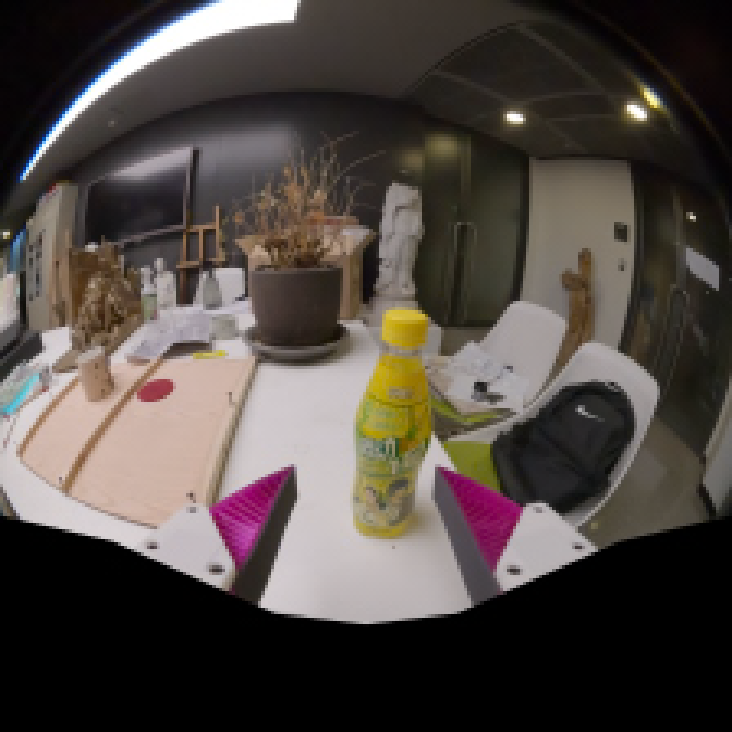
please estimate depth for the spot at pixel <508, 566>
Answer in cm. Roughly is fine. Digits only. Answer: 6
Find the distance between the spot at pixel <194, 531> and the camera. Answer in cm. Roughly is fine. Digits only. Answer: 8
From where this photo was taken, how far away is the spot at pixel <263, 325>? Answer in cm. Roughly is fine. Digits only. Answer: 63
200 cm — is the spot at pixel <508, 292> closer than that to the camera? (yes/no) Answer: No.
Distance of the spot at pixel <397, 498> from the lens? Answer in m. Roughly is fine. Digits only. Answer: 0.23
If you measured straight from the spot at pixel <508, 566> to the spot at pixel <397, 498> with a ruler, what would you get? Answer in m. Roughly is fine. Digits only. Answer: 0.18
